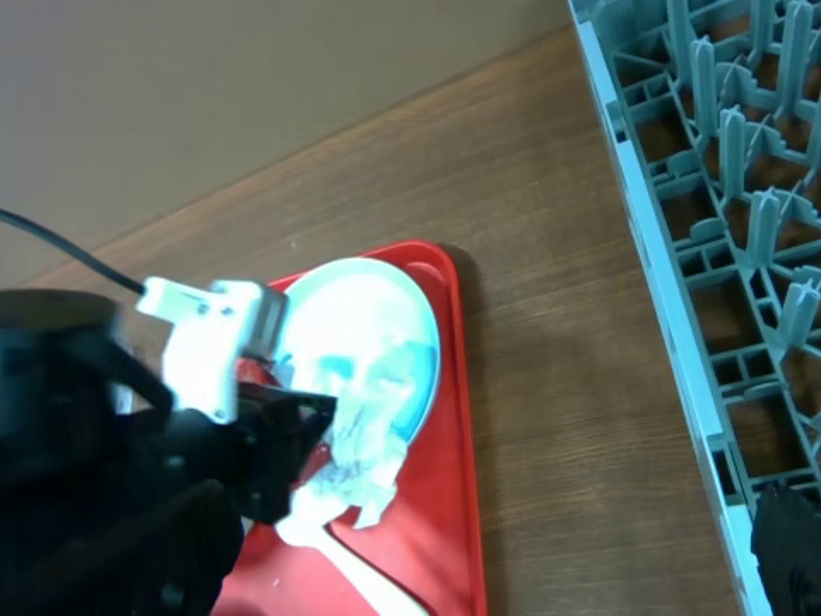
### For the next grasp on the red tray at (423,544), shift left or shift right?
Left

### In the robot's wrist image, does the tool tip move up or down to aim at the red tray?
Down

### Along the approach direction, how far is the red tray past the fingertips in mm?
199 millimeters

